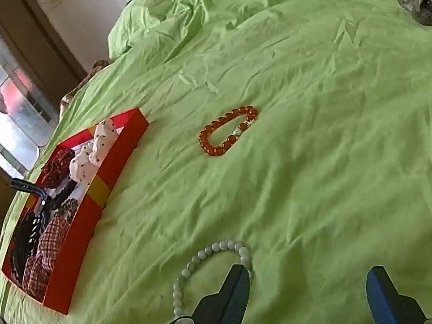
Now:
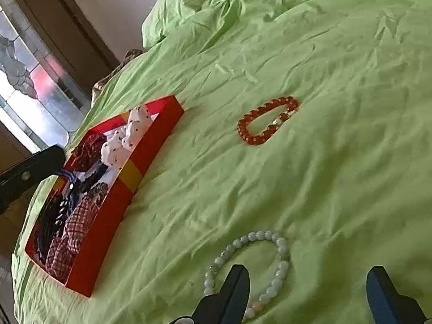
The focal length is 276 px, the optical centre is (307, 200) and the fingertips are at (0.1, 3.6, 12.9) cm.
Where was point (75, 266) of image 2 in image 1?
[50, 283]
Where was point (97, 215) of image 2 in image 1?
[69, 231]
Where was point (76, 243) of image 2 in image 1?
[50, 261]
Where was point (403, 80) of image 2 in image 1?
[360, 84]
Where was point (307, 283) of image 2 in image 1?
[269, 291]
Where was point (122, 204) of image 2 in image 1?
[92, 220]
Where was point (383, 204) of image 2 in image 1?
[340, 209]
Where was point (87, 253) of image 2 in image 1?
[61, 270]
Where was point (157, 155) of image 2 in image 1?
[124, 169]
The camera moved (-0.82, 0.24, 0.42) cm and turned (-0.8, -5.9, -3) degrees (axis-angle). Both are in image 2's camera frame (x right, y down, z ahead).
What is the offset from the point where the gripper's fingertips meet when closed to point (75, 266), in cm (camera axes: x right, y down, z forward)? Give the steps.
In image 1: (50, 283)
Lens distortion: too large to triangulate
Estimated depth ≈ 18.5 cm
Right of the camera ≈ -21.8 cm
Down from the camera ≈ 6.2 cm
Offset = (right, down, depth) - fingertips = (-21.8, 6.2, 18.5) - (0.1, 3.6, 12.9) = (-21.9, 2.6, 5.6) cm
Is that point where the fingertips would close? no
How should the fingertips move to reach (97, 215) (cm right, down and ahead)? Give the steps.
In image 1: (69, 231)
Lens distortion: too large to triangulate
Estimated depth ≈ 21.4 cm
Right of the camera ≈ -20.7 cm
Down from the camera ≈ 1.4 cm
Offset = (right, down, depth) - fingertips = (-20.7, 1.4, 21.4) - (0.1, 3.6, 12.9) = (-20.8, -2.2, 8.5) cm
Is that point where the fingertips would close? no
